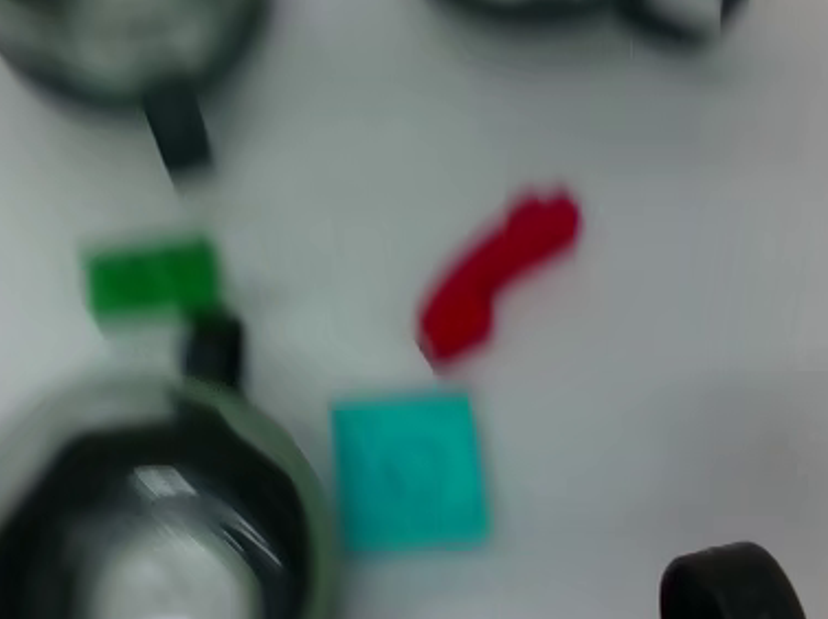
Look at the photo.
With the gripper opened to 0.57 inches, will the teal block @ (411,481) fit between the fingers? No
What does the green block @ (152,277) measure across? 0.7 inches
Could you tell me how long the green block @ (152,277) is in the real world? 1.2 inches
